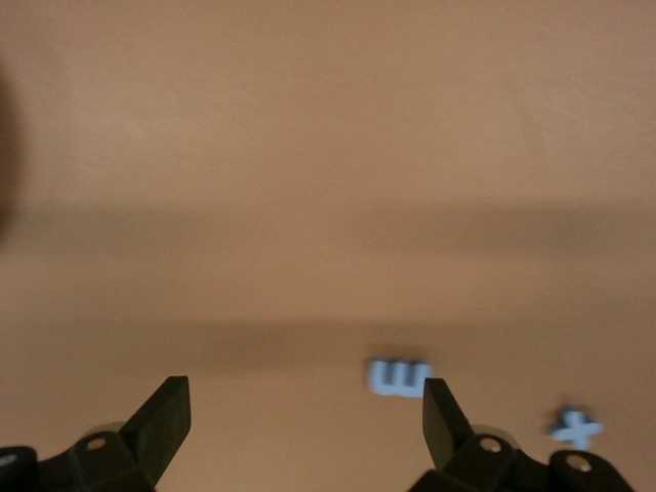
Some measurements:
What is the distance between pixel (82, 327) and pixel (562, 434), measured point to point?
[A] 609 mm
[B] 1152 mm
[C] 321 mm
C

When you look at this photo, can you tell me which of the two, pixel (82, 327) or pixel (588, 62), is positioned farther away from the camera that took it?
[A] pixel (82, 327)
[B] pixel (588, 62)
A

Farther one, pixel (562, 434) or pixel (340, 100)?
[A] pixel (340, 100)
[B] pixel (562, 434)
B

How far off is pixel (489, 155) from whoever took this picture?
[A] 503 mm
[B] 1102 mm
[C] 230 mm
C

